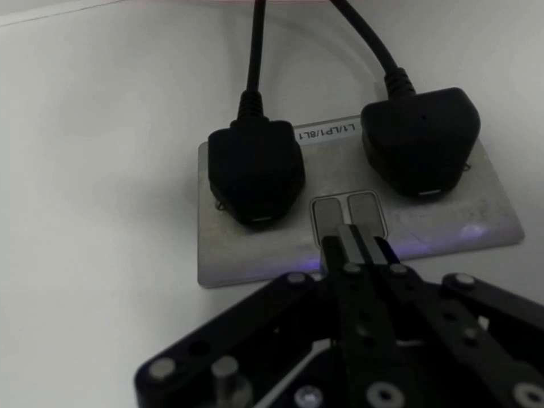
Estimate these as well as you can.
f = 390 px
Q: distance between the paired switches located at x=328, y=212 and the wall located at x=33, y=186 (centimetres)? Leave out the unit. 17.2
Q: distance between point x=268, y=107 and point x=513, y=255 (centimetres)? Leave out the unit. 14.7
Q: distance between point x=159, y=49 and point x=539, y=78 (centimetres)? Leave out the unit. 23.7
